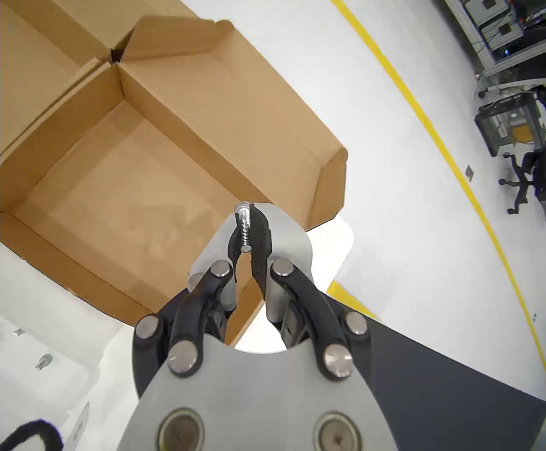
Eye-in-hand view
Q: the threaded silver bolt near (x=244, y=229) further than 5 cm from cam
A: Yep.
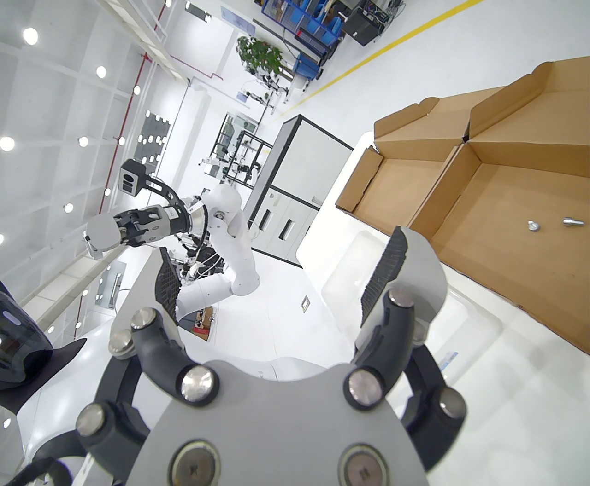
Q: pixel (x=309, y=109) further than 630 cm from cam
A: Nope.
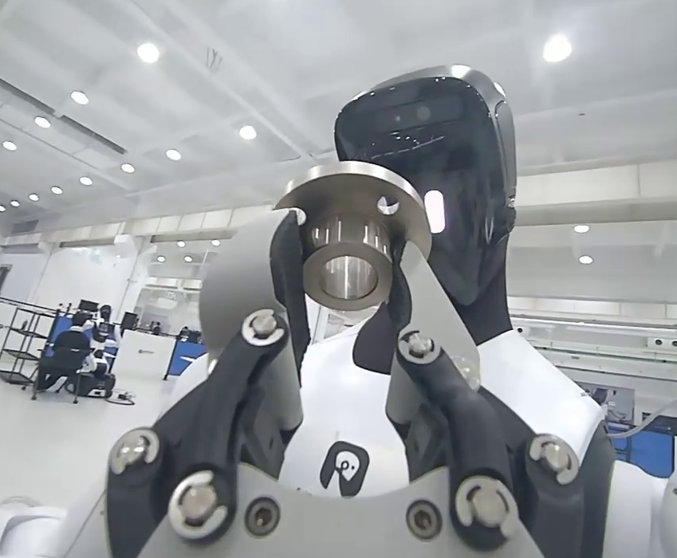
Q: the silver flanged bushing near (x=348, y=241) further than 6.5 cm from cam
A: Yep.
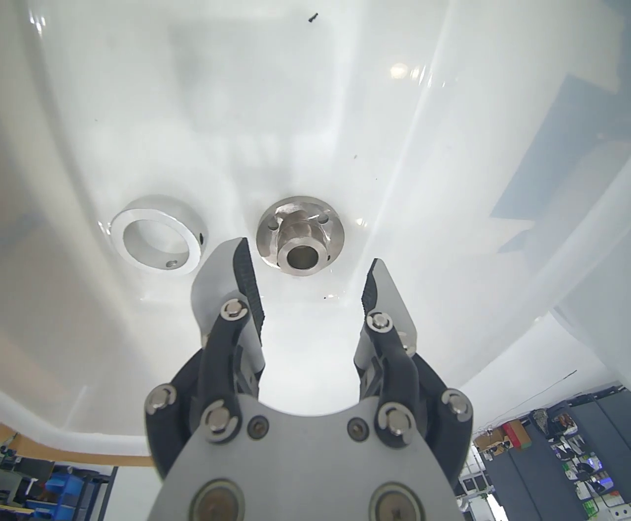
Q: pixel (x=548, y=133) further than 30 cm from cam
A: Nope.
